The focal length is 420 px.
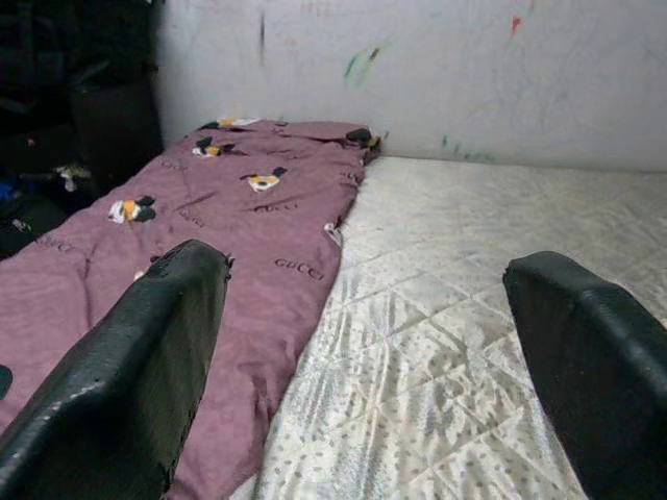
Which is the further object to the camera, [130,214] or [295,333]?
[130,214]

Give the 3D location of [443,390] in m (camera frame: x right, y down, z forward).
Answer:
(0.146, 0.190, 0.562)

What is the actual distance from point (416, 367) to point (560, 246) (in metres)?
0.496

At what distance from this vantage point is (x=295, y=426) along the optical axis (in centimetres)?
51.4

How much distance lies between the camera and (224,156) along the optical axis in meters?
1.253

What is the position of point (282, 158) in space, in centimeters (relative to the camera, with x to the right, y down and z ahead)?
(-14.5, -25.4, 122.7)

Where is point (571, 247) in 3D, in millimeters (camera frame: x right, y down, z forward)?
(499, 1, 887)

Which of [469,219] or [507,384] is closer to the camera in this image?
[507,384]

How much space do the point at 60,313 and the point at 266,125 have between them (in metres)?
0.885

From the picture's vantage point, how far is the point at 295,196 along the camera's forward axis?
3.369 ft

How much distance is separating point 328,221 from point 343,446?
0.519m

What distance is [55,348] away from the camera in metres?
0.606

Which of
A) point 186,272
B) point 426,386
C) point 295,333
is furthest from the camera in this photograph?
point 295,333

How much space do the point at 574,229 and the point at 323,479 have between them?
31.55 inches

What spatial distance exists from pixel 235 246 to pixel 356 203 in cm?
35.5

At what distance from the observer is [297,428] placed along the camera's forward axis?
1.677 ft

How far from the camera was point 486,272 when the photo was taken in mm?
803

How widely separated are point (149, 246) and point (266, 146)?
55.4 centimetres

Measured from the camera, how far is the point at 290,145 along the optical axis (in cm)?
128.3

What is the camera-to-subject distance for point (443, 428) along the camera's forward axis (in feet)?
1.678

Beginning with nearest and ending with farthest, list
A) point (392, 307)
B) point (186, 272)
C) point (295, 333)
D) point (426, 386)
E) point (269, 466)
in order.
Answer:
1. point (186, 272)
2. point (269, 466)
3. point (426, 386)
4. point (295, 333)
5. point (392, 307)

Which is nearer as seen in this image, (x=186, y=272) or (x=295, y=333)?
(x=186, y=272)

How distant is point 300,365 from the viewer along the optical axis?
59.9 centimetres
